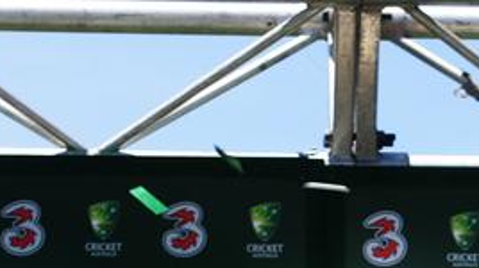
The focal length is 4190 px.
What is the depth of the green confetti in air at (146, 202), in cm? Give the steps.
Endpoints: (132, 187), (165, 214)
True size ≈ 13.3 cm
Size in pixels = √((165 - 132)² + (214 - 187)²) = 43 px
Depth = focal length · true size / size in pixels = 4190 · 13.3 / 43 = 1296.0 cm
